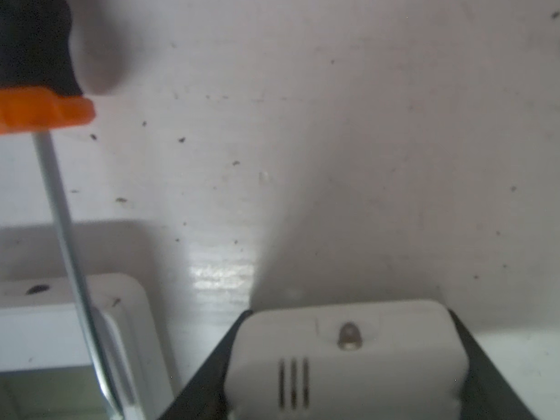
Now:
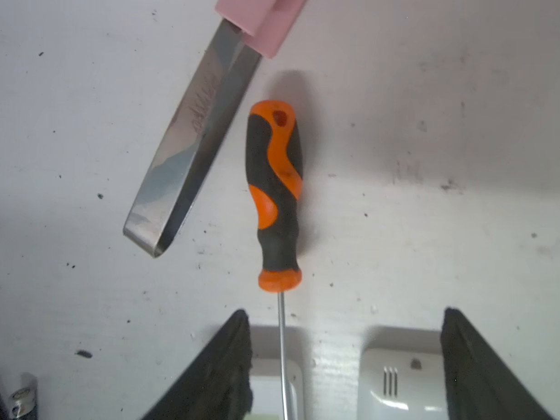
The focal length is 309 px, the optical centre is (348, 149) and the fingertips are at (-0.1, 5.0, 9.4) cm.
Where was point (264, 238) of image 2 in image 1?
out of view
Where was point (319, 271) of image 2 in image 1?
[156, 116]
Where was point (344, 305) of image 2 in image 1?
[210, 175]
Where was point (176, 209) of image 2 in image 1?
out of view
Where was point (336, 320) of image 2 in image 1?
[201, 202]
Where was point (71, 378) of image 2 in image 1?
out of view
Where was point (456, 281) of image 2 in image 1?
[411, 115]
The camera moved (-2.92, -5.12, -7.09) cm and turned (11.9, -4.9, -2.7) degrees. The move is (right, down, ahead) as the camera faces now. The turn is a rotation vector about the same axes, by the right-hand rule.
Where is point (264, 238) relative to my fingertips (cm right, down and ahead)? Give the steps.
Match in image 1: out of view, so can't triangulate
Depth by eye ~ 13.6 cm
Right of the camera ~ -3.7 cm
Down from the camera ~ 3.7 cm
Offset = (right, down, depth) - fingertips = (-3.7, 3.7, 13.6) - (-0.1, 5.0, 9.4) = (-3.6, -1.3, 4.2) cm
Is that point where the fingertips would close? no
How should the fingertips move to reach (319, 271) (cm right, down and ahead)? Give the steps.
Match in image 1: (156, 116)
Lens distortion: small
With the camera's turn undone = (156, 116) rotated by (-11.9, 4.9, 2.7) degrees = (192, 172)
Disparity in x = 192 - 319 = -127 px
Pixels from centre = 192 - 348 = -156 px
Depth = (focal length * move right - pixels from centre * move ahead) / disparity = (309 * (-2.92) - (-156) * (-7.09)) / (-127) = (-902.28 - 1106.04) / (-127) = -2008.32 / (-127) = 15.8 cm
Right of the camera ~ -1.5 cm
Down from the camera ~ 5.9 cm
Offset = (right, down, depth) - fingertips = (-1.5, 5.9, 15.8) - (-0.1, 5.0, 9.4) = (-1.4, 0.9, 6.4) cm
Is that point where the fingertips would close? no
